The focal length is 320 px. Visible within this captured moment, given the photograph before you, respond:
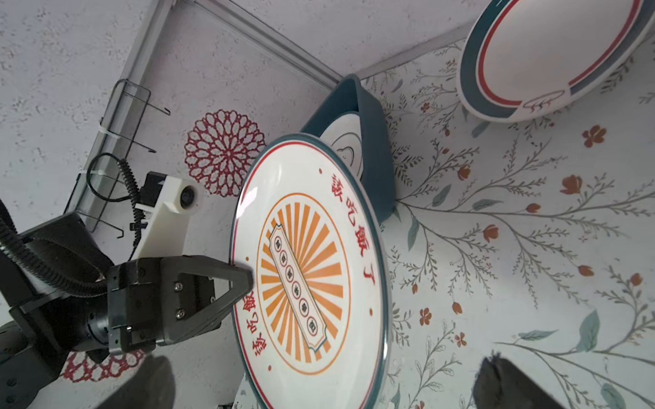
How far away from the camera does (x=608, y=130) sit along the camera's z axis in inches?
9.60

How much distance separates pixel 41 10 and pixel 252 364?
2.062ft

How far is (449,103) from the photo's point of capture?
39.3 cm

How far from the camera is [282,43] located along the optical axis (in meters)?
0.670

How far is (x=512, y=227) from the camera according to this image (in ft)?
0.932

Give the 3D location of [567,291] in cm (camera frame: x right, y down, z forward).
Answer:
(17.9, 6.0, 23.6)

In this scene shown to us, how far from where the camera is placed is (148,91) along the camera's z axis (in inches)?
22.52

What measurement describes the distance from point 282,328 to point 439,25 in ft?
1.492

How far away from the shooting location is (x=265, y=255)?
9.91 inches

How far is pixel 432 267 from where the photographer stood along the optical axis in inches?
13.51

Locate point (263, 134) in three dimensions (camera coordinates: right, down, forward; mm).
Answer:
(-141, -146, 705)

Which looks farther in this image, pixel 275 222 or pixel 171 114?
pixel 171 114

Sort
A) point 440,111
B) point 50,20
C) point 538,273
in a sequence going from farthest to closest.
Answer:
point 50,20 → point 440,111 → point 538,273

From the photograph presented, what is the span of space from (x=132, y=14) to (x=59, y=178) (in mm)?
296

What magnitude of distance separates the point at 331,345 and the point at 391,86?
43.5 centimetres

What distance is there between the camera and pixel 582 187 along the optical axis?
0.811 ft

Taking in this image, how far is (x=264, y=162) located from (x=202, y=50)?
0.510 m

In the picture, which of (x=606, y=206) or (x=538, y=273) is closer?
(x=606, y=206)

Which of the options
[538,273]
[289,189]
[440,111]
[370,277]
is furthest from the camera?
[440,111]

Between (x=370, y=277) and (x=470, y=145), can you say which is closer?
(x=370, y=277)

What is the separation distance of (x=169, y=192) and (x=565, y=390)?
0.338 meters

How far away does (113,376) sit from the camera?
0.620 meters

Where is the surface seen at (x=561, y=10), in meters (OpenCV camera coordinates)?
(0.225, -0.175, 0.298)
